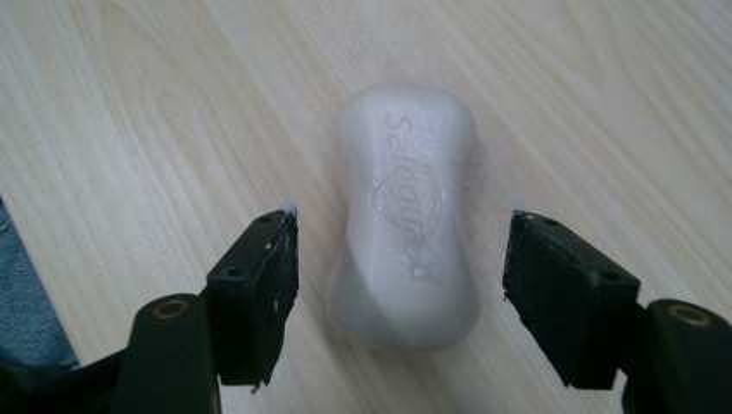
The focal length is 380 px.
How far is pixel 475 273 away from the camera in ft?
0.483

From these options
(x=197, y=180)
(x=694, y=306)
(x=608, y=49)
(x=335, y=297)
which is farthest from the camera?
(x=608, y=49)

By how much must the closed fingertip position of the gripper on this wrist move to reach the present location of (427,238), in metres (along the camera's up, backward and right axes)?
(-0.003, -0.004, 0.010)

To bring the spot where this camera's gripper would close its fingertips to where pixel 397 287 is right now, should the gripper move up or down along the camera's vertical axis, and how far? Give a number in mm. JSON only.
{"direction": "down", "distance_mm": 18}

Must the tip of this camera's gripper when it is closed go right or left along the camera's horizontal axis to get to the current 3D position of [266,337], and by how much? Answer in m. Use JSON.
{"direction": "left", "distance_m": 0.028}

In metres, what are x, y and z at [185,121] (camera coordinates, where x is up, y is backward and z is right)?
(0.035, -0.154, -0.074)

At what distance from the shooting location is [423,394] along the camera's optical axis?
0.137 metres

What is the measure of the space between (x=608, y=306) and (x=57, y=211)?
0.181 metres

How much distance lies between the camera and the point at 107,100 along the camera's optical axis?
155mm

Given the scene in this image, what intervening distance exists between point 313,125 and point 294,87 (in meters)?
0.019

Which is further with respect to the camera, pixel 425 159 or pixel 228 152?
pixel 228 152

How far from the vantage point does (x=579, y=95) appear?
0.166 meters

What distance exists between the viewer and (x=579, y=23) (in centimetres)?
17.3

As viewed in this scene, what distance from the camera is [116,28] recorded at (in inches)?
6.36

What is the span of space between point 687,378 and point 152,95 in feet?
0.601

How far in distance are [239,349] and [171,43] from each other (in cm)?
14.6

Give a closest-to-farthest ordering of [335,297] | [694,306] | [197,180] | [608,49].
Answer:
[694,306] → [335,297] → [197,180] → [608,49]

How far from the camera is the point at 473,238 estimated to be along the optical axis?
0.492 feet

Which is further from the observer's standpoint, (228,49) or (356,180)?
(228,49)

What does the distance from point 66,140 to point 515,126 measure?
0.185m

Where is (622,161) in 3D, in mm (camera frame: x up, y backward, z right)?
(19, -160, 110)

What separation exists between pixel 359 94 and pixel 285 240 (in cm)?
6.8

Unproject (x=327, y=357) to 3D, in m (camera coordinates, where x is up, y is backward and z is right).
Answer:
(-0.056, -0.138, -0.014)

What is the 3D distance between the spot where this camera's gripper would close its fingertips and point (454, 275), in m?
0.024

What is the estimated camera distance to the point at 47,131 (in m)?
0.151

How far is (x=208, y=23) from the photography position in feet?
0.538

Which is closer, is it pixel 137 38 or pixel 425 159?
pixel 425 159
